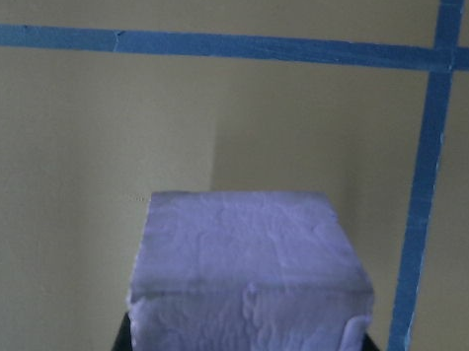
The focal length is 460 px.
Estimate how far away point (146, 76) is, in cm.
20.8
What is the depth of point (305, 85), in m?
0.201
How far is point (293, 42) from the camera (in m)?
0.199
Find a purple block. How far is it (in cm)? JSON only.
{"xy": [251, 295], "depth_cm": 11.5}
